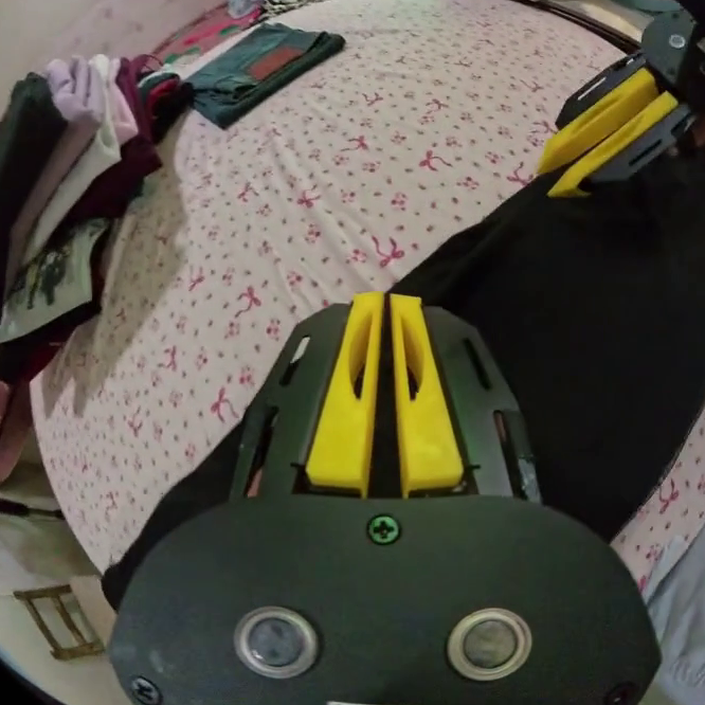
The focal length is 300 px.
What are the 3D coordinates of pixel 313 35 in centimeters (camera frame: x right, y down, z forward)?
(-10.2, -60.3, 36.4)

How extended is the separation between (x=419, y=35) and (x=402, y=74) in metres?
0.171

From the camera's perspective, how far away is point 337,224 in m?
0.306

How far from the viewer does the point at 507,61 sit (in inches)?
11.16

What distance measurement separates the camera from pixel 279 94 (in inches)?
15.60

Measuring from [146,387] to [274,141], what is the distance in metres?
0.390

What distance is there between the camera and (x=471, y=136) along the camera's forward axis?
0.279m

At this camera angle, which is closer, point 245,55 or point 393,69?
point 393,69

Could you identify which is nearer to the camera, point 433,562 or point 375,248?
point 433,562

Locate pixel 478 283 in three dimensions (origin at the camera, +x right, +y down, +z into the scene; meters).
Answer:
(0.111, -0.059, 0.242)

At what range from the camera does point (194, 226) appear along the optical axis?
374 millimetres

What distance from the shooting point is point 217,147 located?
0.405 meters

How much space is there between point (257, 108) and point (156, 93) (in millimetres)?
281

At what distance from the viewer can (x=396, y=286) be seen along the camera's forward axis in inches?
10.46

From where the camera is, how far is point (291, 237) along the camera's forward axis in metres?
0.320

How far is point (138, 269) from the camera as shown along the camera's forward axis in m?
0.396

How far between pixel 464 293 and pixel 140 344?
0.413m

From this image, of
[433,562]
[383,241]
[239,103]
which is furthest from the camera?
[239,103]

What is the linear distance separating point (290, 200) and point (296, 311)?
0.482ft

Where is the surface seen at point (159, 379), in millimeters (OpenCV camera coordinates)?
(-244, 42, 340)

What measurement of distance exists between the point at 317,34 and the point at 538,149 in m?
0.495

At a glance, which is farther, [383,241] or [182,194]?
[182,194]

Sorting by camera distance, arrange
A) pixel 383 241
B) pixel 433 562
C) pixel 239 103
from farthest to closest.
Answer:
pixel 239 103, pixel 383 241, pixel 433 562
